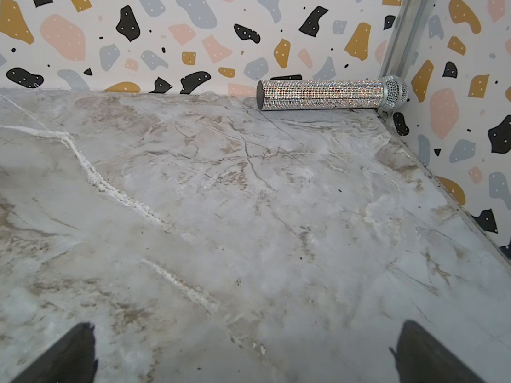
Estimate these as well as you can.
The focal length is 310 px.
In camera coordinates, the glittery silver microphone at pixel (380, 94) has a depth of 44.9 centimetres.
Lining my fingers up with the glittery silver microphone at pixel (380, 94) takes a sideways move of 19.9 centimetres right.
